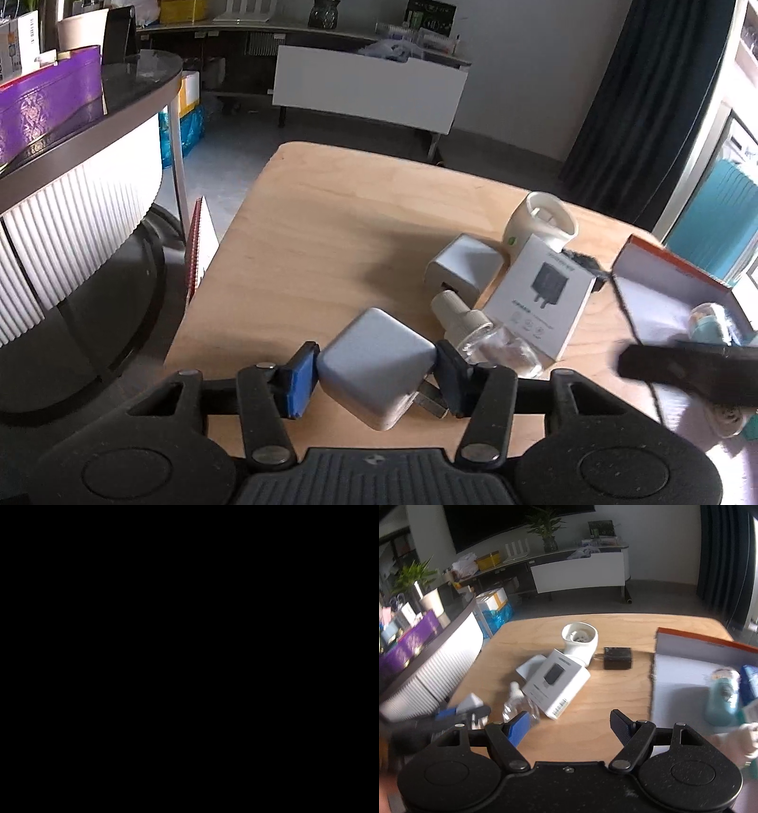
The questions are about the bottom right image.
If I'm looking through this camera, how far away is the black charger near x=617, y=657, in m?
0.257

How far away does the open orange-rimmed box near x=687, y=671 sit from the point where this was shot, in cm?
23.2

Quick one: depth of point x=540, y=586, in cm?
109.6

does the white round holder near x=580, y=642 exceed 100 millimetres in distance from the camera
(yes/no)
Yes.

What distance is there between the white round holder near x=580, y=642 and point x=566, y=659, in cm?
3.8

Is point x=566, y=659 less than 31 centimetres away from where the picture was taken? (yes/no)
Yes.

